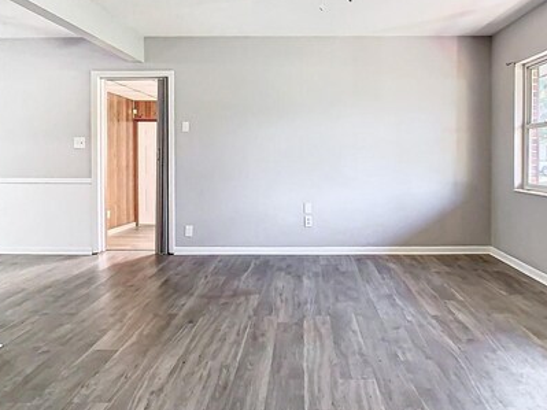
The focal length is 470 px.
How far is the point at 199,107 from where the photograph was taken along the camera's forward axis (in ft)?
17.1

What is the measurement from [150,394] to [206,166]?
3.22m

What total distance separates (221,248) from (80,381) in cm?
292

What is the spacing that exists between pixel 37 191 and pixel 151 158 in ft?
8.84

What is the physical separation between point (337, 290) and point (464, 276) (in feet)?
4.13

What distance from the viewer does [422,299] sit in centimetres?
362

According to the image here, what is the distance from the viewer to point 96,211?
17.8ft

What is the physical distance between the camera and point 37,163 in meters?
5.44

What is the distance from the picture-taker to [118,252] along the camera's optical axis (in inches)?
218

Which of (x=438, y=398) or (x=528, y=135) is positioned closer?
(x=438, y=398)

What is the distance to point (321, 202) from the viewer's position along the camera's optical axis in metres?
5.21

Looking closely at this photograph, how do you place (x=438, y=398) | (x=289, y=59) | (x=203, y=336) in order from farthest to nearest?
1. (x=289, y=59)
2. (x=203, y=336)
3. (x=438, y=398)

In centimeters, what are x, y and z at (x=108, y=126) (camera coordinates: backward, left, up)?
(-672, 232, 113)

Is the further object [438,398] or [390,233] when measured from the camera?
[390,233]

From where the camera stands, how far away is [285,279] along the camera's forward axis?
4300 millimetres

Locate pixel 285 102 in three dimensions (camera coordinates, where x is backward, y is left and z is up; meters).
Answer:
(-5.11, -0.14, 1.15)

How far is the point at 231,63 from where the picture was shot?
5123mm

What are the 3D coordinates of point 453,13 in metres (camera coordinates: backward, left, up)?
(-4.05, -1.67, 1.78)

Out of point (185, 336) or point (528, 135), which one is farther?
point (528, 135)

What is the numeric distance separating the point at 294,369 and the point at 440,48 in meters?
3.95

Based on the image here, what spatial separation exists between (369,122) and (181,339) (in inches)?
125

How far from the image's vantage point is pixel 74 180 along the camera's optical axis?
5.39 meters

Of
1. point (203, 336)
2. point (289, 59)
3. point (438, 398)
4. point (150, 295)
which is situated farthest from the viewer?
point (289, 59)
